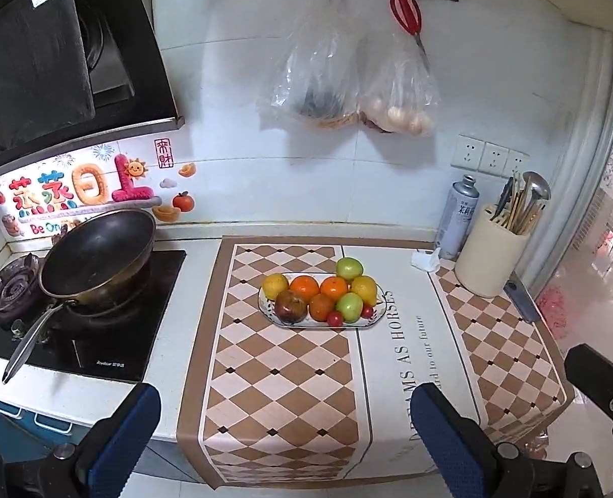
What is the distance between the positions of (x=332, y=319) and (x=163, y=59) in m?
0.675

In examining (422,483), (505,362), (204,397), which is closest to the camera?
(204,397)

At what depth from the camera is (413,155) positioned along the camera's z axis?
73.4cm

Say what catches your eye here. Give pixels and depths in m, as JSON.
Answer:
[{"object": "fruit plate", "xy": [370, 323], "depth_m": 0.601}, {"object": "checkered mat", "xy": [277, 391], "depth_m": 0.498}, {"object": "dark red apple", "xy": [290, 304], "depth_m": 0.583}, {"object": "wall sticker", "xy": [80, 195], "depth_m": 0.722}, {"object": "tabletop", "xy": [191, 316], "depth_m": 0.623}]

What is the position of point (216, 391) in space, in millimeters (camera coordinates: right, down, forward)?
(-159, 250, 488)

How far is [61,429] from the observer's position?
0.438 meters

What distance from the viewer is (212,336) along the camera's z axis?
1.917 ft

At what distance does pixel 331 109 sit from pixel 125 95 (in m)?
0.419

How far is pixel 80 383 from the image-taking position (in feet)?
1.500

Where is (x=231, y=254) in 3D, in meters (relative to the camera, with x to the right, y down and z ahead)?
(-0.196, 0.011, 0.796)

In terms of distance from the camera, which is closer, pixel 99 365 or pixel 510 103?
pixel 99 365

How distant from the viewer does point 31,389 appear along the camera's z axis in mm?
416

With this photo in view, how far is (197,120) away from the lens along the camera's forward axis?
653 mm

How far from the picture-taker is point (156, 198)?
0.769 metres

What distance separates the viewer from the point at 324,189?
79.3 centimetres

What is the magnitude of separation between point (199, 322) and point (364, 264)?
431 millimetres

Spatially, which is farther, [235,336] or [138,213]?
[138,213]

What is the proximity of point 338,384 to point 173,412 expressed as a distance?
30.2 cm
